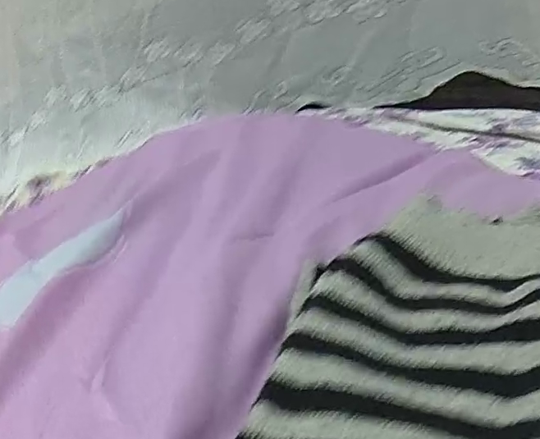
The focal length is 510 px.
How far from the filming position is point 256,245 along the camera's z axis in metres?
0.344

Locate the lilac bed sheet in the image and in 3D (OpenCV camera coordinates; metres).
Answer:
(68, 385), at (-0.112, 0.081, 0.248)

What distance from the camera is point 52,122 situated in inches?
33.82

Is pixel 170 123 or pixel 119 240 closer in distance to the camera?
pixel 119 240

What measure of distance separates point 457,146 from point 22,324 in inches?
16.54

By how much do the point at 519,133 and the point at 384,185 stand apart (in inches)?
6.84

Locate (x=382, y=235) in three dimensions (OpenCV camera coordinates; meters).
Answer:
(0.063, 0.009, 0.281)

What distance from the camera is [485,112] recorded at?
1.807 feet

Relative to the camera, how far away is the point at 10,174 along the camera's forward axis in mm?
868

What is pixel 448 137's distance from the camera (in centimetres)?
51.4

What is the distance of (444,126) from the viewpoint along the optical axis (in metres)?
0.539

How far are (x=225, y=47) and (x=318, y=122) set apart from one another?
0.259 m

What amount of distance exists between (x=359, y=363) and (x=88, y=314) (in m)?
0.195

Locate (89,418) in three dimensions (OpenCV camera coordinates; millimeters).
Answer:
(-90, 88, 219)

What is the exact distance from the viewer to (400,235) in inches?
11.12

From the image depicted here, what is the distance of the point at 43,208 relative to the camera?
63.6cm

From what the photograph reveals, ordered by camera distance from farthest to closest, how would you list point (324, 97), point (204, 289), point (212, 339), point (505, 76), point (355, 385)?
point (324, 97)
point (505, 76)
point (204, 289)
point (212, 339)
point (355, 385)

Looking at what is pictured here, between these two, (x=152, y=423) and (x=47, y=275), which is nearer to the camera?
(x=152, y=423)
